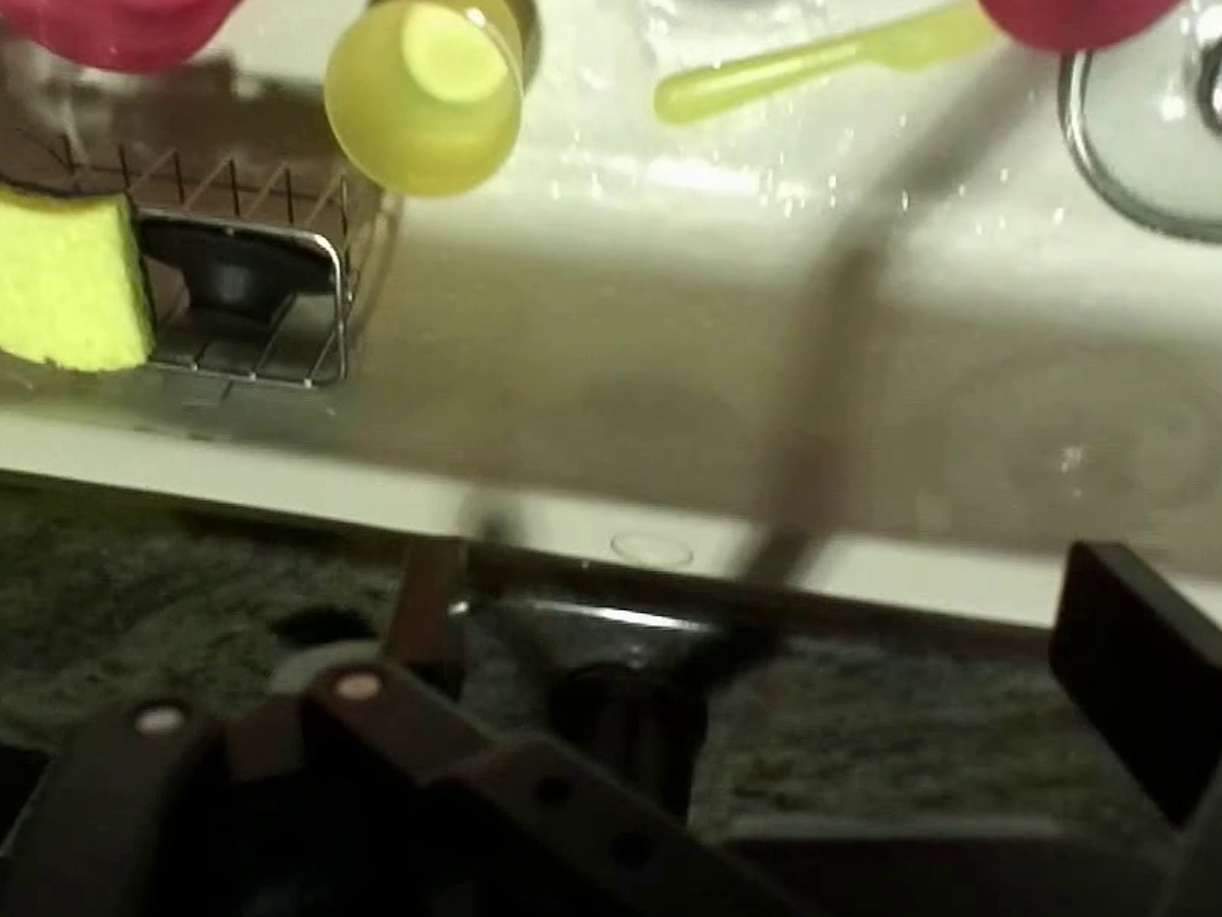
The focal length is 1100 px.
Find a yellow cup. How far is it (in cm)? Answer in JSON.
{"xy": [426, 62], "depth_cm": 48.9}
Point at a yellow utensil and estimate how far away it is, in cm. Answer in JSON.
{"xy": [946, 32], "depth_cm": 45.4}
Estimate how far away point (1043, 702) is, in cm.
39.2
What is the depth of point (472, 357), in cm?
46.5
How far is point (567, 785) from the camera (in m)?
0.09
